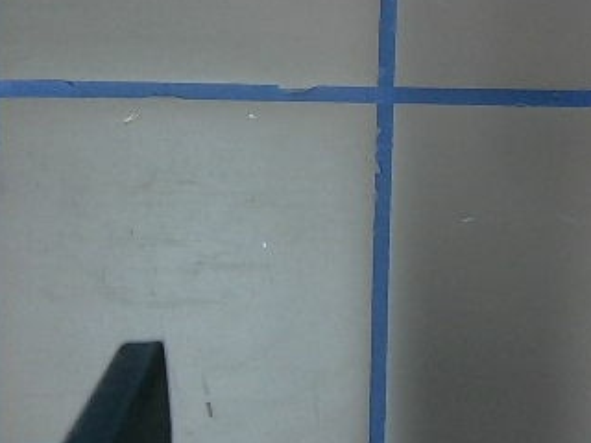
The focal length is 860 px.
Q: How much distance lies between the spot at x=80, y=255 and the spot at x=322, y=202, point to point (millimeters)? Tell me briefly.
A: The estimated distance from the spot at x=322, y=202 to the spot at x=80, y=255 is 148 millimeters.
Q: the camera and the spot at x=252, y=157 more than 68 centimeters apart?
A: No.
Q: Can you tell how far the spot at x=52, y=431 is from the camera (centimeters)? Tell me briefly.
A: The distance between the lens and the spot at x=52, y=431 is 54.8 centimeters.
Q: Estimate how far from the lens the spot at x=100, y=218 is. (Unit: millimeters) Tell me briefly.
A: The range from the camera to the spot at x=100, y=218 is 527 millimeters.
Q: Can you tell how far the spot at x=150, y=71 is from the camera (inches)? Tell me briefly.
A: The estimated depth of the spot at x=150, y=71 from the camera is 20.1 inches.
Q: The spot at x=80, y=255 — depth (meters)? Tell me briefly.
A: The z-distance from the camera to the spot at x=80, y=255 is 0.531 meters.
